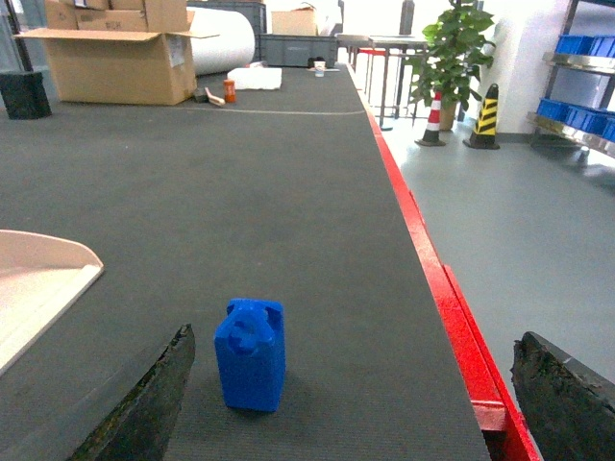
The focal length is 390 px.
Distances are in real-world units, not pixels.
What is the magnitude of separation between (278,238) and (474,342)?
309mm

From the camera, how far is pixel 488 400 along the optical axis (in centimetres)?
32.9

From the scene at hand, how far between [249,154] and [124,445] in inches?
36.89

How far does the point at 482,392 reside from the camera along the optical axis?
1.106 ft

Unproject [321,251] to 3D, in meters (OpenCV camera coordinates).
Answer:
(0.011, 0.017, 0.554)

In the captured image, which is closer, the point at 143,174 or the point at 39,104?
the point at 143,174

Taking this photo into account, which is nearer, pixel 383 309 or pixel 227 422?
pixel 227 422

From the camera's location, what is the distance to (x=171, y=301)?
17.51 inches

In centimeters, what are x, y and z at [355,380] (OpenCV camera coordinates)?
(3.7, 12.8, 34.5)

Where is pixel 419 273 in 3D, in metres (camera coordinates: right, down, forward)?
(0.139, 0.045, 0.504)

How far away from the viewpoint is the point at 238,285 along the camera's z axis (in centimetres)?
47.3

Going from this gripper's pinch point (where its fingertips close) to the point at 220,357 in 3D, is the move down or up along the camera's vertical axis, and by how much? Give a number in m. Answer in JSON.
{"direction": "down", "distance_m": 0.067}

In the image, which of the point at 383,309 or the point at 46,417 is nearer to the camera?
the point at 46,417

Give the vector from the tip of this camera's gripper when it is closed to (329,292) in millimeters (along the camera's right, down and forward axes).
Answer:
(9, 41, 362)

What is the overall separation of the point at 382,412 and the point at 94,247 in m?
0.459

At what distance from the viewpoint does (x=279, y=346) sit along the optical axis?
11.85 inches

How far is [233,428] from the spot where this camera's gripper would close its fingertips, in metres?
0.249

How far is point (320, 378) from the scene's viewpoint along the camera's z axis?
347 mm

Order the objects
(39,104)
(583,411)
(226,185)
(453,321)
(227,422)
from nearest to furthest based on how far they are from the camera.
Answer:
(583,411), (227,422), (453,321), (226,185), (39,104)

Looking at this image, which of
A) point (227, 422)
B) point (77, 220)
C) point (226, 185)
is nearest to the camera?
point (227, 422)

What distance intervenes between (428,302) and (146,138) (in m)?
0.924

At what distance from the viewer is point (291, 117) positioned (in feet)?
4.387

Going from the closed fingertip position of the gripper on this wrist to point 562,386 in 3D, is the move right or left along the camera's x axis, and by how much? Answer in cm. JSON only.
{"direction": "right", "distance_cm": 4.3}

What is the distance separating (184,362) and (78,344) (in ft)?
1.181

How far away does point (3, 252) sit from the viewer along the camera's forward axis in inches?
19.22

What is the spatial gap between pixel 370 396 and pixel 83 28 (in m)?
1.654

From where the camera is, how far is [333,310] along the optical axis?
43.3cm
